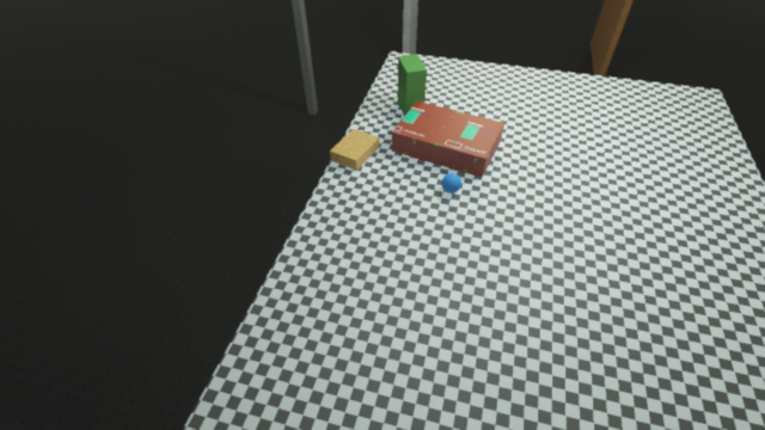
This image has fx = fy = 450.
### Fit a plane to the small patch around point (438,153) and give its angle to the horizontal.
Approximately 90°.

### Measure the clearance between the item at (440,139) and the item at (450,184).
Approximately 44 millimetres.

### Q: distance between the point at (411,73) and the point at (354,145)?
Approximately 209 millimetres.

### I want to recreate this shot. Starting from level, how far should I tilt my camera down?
Approximately 46°.

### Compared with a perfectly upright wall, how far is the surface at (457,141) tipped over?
Approximately 90°.

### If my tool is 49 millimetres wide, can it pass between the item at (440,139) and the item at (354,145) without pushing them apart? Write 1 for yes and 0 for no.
0

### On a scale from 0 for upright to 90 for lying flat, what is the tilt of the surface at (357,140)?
Approximately 90°.

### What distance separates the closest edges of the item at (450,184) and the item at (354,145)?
Approximately 177 millimetres.

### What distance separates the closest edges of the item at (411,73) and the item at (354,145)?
Approximately 126 millimetres.

